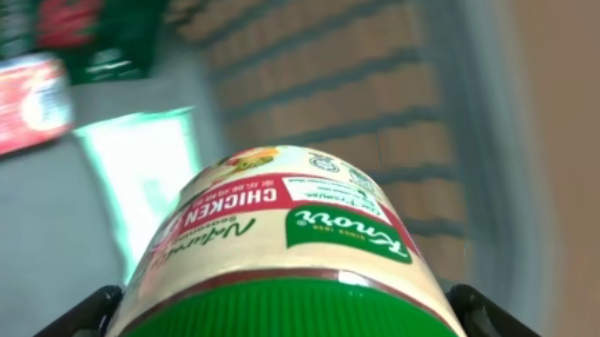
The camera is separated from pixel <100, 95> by 343 mm.
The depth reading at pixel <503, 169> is 239 mm.
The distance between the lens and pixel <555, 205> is 283 mm.
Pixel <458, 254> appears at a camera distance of 265 mm.
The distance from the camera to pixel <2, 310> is 293 mm.
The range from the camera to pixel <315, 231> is 76 mm.
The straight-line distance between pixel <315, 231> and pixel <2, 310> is 306 mm.
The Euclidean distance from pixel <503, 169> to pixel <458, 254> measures 58 mm.
